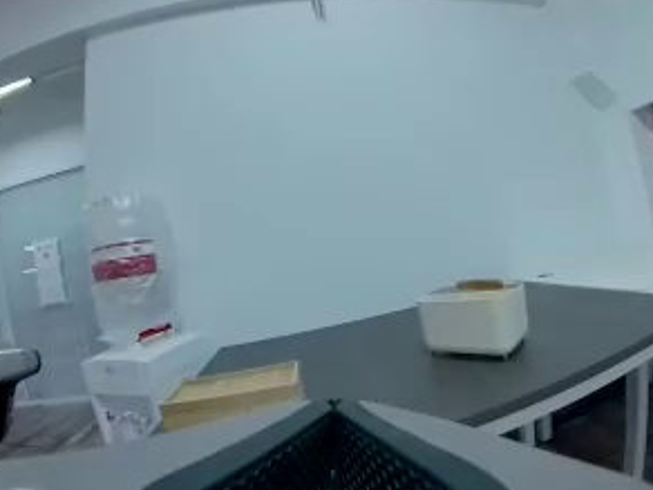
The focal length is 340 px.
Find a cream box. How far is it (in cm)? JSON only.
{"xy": [475, 321], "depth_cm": 59.7}
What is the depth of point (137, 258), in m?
0.823
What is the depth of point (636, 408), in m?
0.718
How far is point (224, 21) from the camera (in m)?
1.121
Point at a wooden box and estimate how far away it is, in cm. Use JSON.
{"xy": [229, 390], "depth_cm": 48.7}
